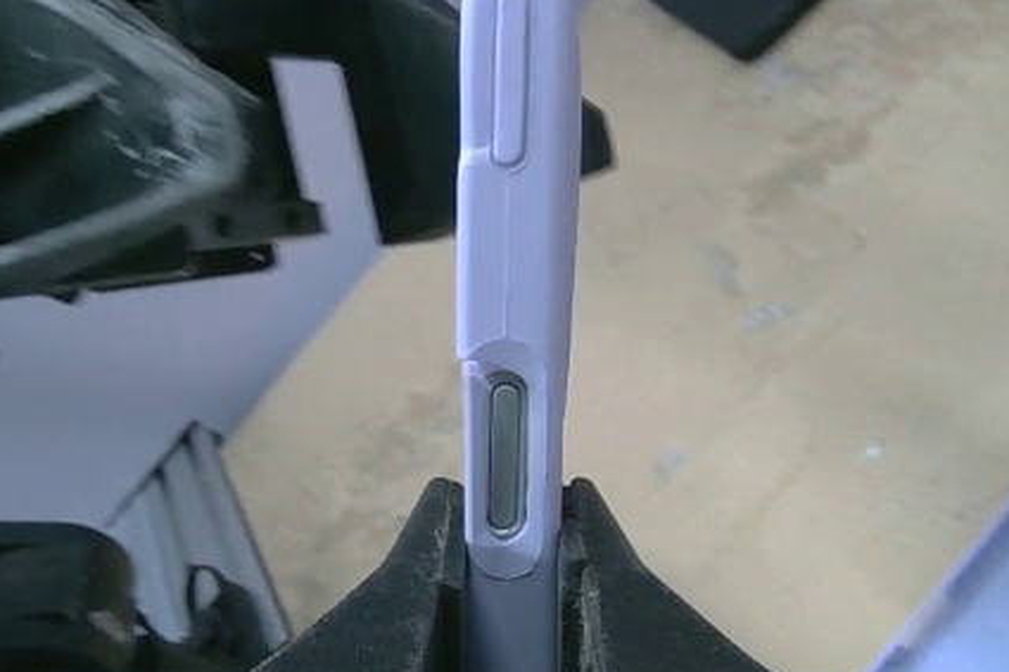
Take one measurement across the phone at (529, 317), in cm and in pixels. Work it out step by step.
Actual span ~ 1.2 cm
Edge pixels: (458, 315), (570, 319)
Span in pixels = sqrt((570 - 458)**2 + (319 - 315)**2) = 112 px
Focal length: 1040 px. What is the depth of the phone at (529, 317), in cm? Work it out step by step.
Distance = focal length * actual span / span in pixels = 1040 * 1.2 / 112 = 11.1 cm
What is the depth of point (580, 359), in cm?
47.0
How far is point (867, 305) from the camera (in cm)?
37.2
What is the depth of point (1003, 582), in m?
0.280
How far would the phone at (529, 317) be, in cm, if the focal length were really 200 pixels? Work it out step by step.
Distance = focal length * actual span / span in pixels = 200 * 1.2 / 112 = 2.1 cm
